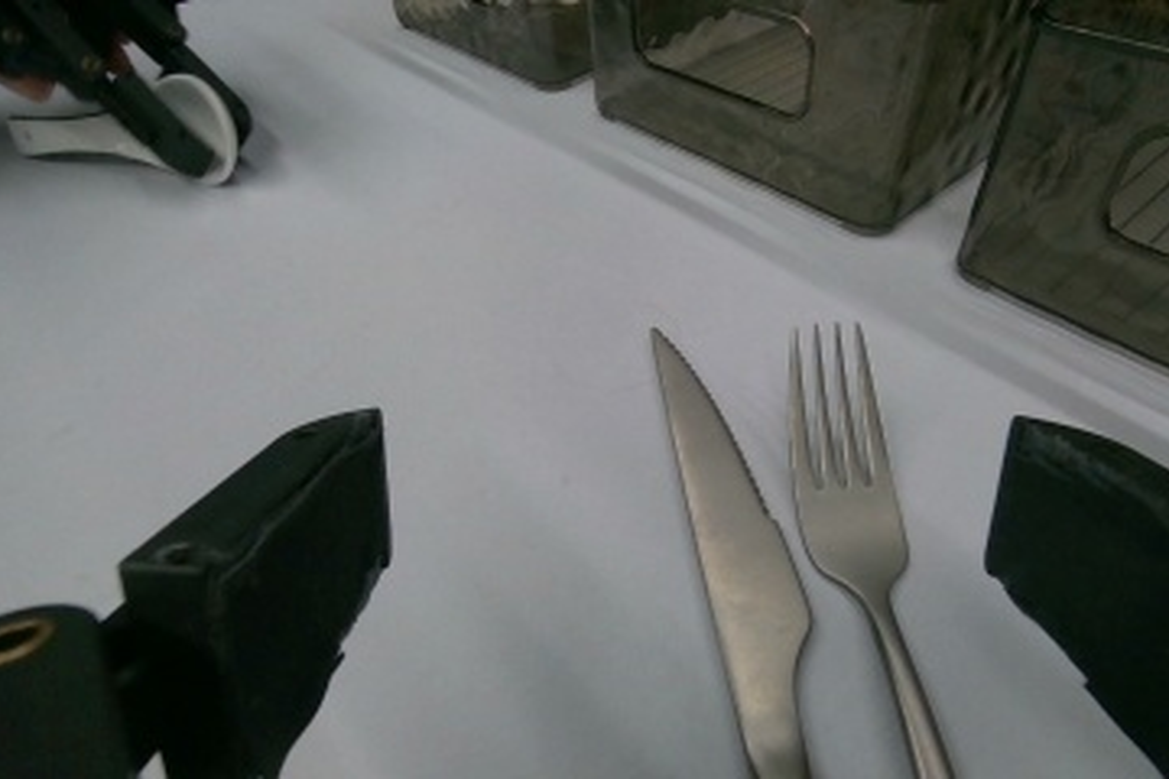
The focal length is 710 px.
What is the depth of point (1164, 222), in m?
0.230
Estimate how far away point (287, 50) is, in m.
0.400
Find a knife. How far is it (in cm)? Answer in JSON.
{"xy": [761, 621], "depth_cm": 15.0}
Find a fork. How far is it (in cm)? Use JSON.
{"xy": [842, 478], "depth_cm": 17.3}
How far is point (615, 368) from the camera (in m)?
0.207
